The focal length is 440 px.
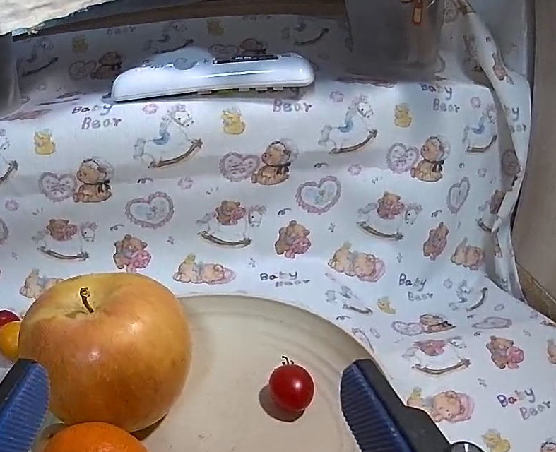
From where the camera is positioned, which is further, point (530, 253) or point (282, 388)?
point (530, 253)

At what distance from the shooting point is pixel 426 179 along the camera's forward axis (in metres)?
0.35

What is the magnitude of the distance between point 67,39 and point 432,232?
1.256ft

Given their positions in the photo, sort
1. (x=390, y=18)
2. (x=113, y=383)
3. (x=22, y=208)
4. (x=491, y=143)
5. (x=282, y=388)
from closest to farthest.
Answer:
1. (x=113, y=383)
2. (x=282, y=388)
3. (x=22, y=208)
4. (x=390, y=18)
5. (x=491, y=143)

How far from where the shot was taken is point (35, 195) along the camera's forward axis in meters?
0.28

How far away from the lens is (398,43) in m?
0.32

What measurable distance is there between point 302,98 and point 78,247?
8.22 inches

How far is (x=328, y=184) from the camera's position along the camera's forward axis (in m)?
0.34

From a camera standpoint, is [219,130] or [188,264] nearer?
[219,130]

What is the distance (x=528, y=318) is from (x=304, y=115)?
9.45 inches

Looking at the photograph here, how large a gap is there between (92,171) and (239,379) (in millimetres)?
172

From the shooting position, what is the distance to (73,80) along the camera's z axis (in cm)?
34.9

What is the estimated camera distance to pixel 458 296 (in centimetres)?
38.0

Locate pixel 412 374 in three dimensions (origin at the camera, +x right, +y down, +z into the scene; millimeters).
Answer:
(89, 93, 258)

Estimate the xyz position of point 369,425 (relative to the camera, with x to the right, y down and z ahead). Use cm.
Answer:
(2.3, 4.6, 9.3)

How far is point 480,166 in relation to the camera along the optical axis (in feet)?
1.18

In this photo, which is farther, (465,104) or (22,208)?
(465,104)

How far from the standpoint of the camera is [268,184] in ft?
1.08

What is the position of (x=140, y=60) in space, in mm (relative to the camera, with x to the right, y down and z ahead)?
(-119, -153, 361)

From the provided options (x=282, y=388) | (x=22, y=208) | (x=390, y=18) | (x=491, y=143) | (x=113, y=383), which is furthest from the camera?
(x=491, y=143)

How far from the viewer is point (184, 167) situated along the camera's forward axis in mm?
301

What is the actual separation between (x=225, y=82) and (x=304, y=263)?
164 mm

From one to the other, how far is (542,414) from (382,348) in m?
0.12
